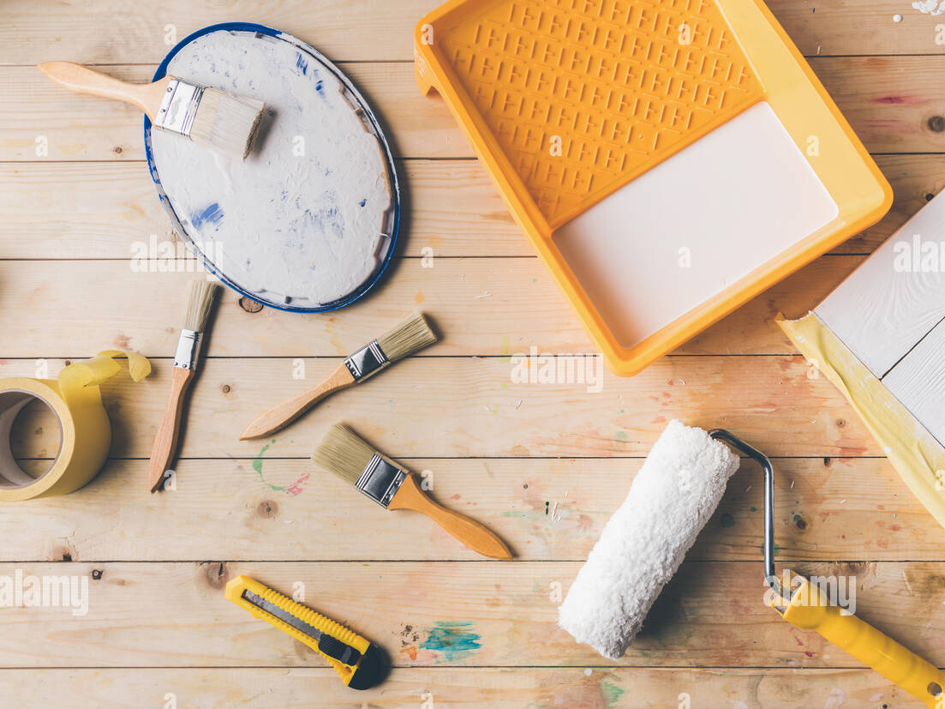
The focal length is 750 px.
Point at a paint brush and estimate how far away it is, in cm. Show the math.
Pixel: (173, 106)
Edge pixels: (39, 66), (257, 130)
Apparent span = sqrt((257 - 39)**2 + (130 - 66)**2) = 227 px
Physical span ~ 18.4 cm
Distance = focal length * physical span / apparent span = 750 * 18.4 / 227 = 60.8 cm
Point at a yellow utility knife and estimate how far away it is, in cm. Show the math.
Pixel: (312, 631)
Edge pixels: (229, 581), (385, 675)
Apparent span = sqrt((385 - 229)**2 + (675 - 581)**2) = 182 px
Physical span ~ 15.3 cm
Distance = focal length * physical span / apparent span = 750 * 15.3 / 182 = 63.0 cm
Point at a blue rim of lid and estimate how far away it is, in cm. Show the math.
Pixel: (370, 118)
Edge pixels: (196, 32), (359, 299)
Apparent span = sqrt((359 - 196)**2 + (299 - 32)**2) = 313 px
Physical span ~ 26.4 cm
Distance = focal length * physical span / apparent span = 750 * 26.4 / 313 = 63.3 cm
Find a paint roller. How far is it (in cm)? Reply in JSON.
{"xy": [672, 537], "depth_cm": 58.8}
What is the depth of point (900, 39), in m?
0.65
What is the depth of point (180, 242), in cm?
65.5
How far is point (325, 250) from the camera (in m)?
0.63
